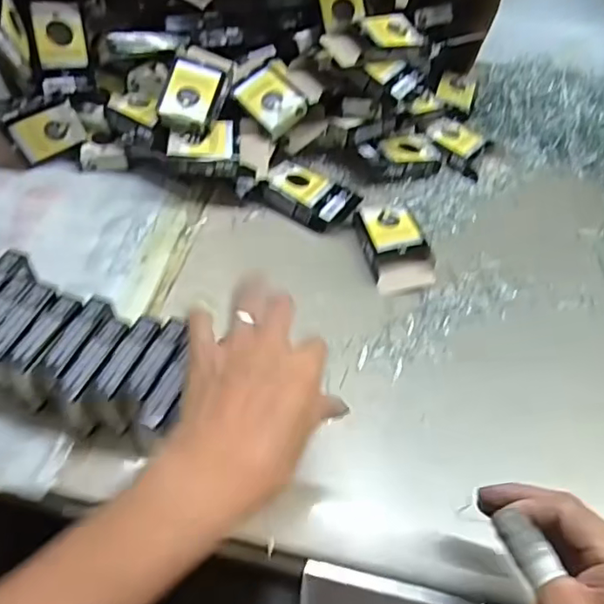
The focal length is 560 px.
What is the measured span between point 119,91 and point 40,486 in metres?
0.43

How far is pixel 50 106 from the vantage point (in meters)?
0.57

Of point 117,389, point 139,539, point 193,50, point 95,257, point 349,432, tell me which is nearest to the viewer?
point 139,539

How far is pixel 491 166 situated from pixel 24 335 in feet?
1.72

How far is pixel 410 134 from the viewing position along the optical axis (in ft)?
2.15

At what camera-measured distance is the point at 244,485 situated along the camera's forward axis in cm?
26.8

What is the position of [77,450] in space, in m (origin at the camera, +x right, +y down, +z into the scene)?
(-0.163, 0.108, 0.405)

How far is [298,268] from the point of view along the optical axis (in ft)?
1.77

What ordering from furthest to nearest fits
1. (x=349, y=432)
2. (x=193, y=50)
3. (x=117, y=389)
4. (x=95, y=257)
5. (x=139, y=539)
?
1. (x=193, y=50)
2. (x=95, y=257)
3. (x=349, y=432)
4. (x=117, y=389)
5. (x=139, y=539)

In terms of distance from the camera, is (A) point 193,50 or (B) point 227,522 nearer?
(B) point 227,522

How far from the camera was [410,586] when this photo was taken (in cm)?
37.1

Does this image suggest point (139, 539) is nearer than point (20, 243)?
Yes

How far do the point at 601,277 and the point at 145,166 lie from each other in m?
0.49

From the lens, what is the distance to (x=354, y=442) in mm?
427

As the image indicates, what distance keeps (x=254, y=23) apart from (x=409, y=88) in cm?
22.1

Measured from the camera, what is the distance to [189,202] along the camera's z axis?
593 millimetres

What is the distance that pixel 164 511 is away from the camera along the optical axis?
25.7 centimetres

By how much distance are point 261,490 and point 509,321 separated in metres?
0.33

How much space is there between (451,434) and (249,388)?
0.21 meters

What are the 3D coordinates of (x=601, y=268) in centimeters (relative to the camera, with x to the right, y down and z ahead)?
(30.2, -3.4, 56.7)

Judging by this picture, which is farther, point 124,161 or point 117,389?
point 124,161

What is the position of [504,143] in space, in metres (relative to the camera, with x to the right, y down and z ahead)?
(0.248, -0.194, 0.689)

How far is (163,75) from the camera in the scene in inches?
22.74
